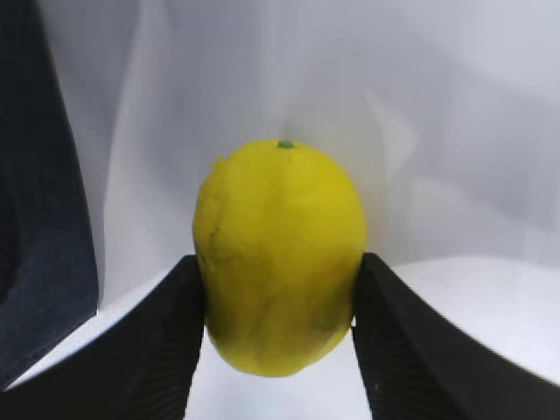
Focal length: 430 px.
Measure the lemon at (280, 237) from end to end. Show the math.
Real span ≈ 6.3 cm
Opposite edges: (280, 141), (280, 375)
Span in the image = 375 − 141 = 234 px
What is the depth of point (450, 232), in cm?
12.5
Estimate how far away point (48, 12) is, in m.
0.181
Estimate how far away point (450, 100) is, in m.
0.113
